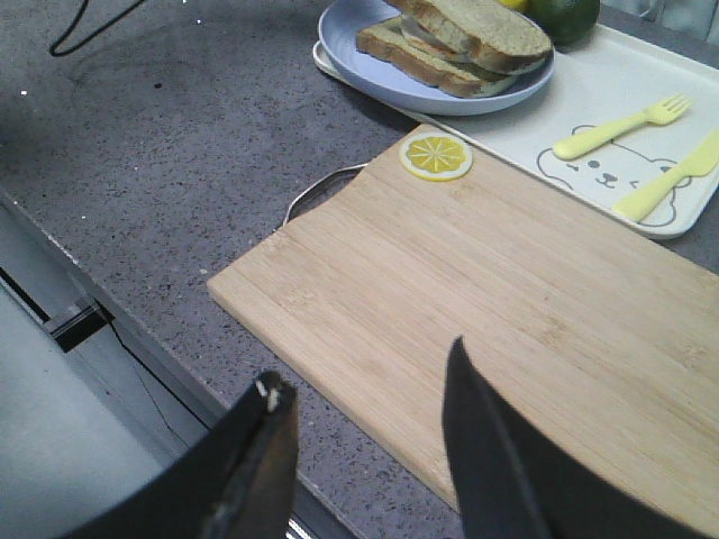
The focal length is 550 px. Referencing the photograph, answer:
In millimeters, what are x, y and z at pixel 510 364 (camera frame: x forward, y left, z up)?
(329, -92, -64)

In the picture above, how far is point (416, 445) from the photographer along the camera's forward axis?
0.974ft

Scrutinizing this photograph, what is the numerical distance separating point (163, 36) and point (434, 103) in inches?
12.26

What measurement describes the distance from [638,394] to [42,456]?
121.0cm

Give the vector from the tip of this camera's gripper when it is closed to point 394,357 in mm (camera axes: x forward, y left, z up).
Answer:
(213, -20, -28)

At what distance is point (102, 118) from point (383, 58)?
0.859 feet

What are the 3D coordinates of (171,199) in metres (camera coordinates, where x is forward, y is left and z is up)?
(0.431, 0.143, 0.044)

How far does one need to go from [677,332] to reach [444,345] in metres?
0.147

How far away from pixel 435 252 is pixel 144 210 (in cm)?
22.2

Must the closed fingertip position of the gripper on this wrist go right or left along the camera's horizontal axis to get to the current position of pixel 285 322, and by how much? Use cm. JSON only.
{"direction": "left", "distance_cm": 4.6}

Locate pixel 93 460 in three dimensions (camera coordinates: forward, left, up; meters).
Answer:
(1.153, 0.541, -0.422)

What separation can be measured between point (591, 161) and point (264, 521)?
1.486 ft

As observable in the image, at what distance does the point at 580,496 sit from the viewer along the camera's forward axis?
6.9 cm

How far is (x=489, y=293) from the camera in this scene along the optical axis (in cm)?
36.2

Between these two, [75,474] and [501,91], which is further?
[75,474]

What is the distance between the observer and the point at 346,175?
0.451 m

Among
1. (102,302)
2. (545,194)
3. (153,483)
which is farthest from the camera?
(545,194)

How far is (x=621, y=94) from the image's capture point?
0.535 metres

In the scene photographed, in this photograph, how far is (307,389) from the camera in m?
0.332

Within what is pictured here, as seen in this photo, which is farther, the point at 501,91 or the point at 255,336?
the point at 501,91

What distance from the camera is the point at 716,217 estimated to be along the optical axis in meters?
0.439

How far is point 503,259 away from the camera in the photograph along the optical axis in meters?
0.381

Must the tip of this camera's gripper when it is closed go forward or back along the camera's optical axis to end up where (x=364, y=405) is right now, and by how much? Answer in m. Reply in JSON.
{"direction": "forward", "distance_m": 0.194}

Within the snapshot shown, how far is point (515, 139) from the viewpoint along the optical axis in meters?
0.487

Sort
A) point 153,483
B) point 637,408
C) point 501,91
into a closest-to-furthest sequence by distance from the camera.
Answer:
point 153,483, point 637,408, point 501,91

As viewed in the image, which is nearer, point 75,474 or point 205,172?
point 205,172

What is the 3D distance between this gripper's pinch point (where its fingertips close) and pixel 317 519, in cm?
22.4
